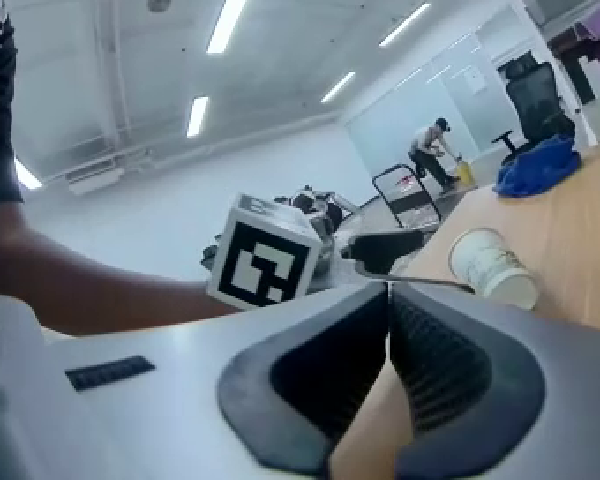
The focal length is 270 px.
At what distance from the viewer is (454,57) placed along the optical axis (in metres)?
3.711

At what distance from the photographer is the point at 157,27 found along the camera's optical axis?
261.2 cm

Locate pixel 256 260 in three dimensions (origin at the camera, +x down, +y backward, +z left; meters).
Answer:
(0.014, -0.193, 0.029)

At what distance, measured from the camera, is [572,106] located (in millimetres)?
2717

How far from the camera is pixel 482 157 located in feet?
13.497

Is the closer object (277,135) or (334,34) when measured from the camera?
(334,34)

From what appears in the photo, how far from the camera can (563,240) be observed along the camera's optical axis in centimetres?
22.3

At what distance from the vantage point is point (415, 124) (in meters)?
5.095

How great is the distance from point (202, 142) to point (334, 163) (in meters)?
3.225

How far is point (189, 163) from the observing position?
5.433 metres

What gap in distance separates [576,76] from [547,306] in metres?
0.608

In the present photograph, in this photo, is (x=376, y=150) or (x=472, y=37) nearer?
(x=472, y=37)

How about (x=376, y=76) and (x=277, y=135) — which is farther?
(x=277, y=135)

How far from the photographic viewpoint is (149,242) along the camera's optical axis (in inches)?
198.93

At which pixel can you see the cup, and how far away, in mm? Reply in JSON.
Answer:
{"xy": [495, 265], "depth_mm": 207}

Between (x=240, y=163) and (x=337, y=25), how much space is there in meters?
3.510

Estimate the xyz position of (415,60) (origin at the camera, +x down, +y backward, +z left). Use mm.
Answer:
(-3729, -4361, -2296)

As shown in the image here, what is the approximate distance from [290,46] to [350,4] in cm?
134.6
